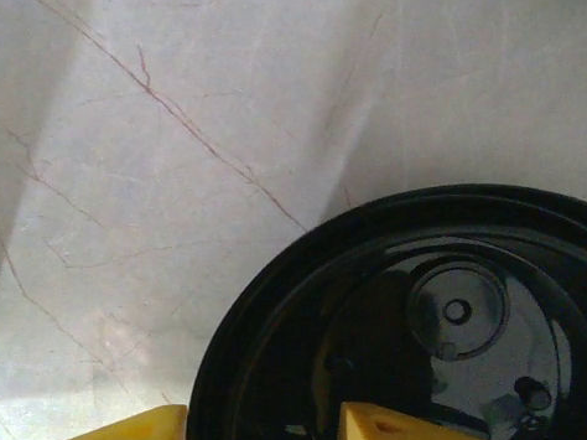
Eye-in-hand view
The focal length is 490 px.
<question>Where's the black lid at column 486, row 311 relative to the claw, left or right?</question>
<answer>right</answer>
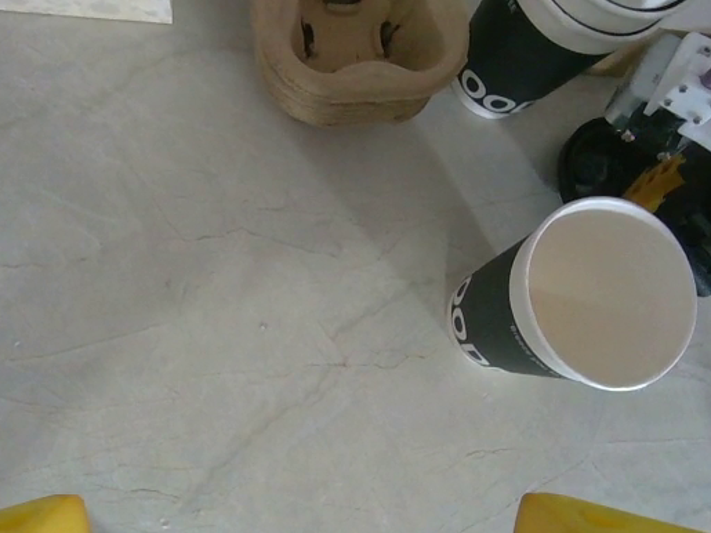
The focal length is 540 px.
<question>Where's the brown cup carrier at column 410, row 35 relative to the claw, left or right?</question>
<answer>right</answer>
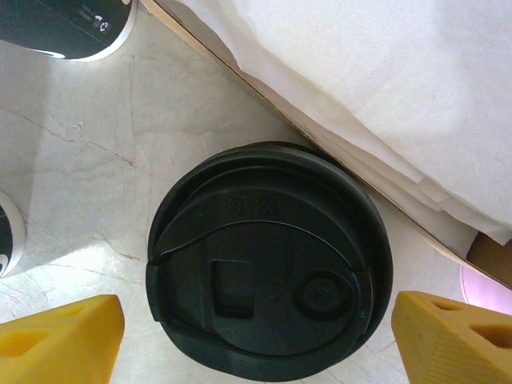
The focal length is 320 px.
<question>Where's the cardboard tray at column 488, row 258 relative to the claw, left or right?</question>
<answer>right</answer>
